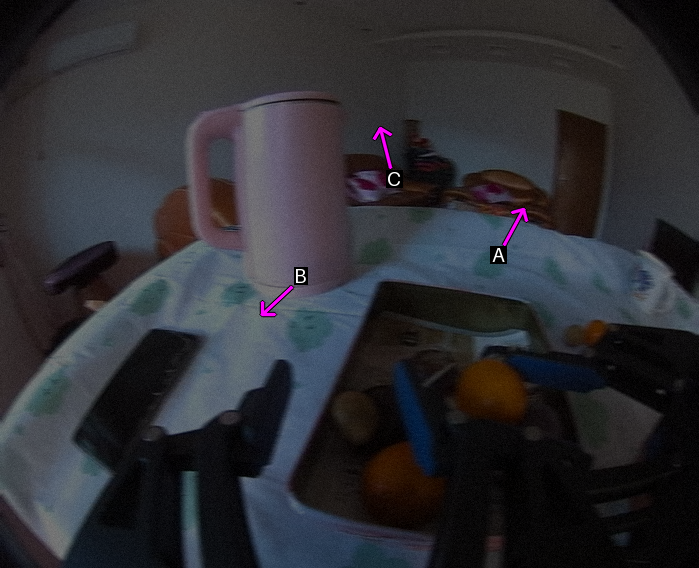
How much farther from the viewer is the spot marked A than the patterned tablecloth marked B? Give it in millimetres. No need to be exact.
2368 mm
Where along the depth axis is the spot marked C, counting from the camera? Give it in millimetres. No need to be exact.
3405 mm
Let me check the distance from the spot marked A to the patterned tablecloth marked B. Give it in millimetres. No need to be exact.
3519 mm
